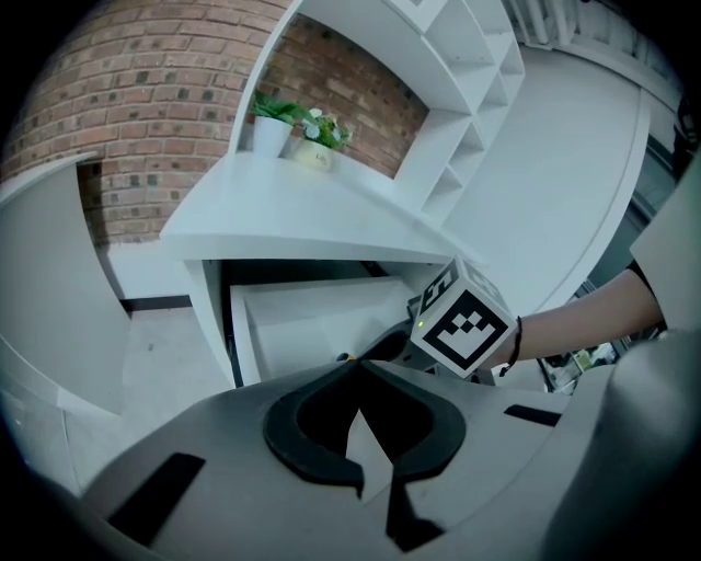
camera depth of the surface at 445,296 ... 11.4 centimetres
the surface at 209,254 distance to camera ... 6.8 centimetres
viewer distance to the surface at 338,374 ... 8.4 centimetres
Distance (the surface at 236,218, the surface at 250,225) ... 1.1 centimetres
the surface at 250,225 or the surface at 435,271 farther away ... the surface at 435,271
spatial distance the surface at 209,254 to the surface at 435,271 ... 37.1 centimetres
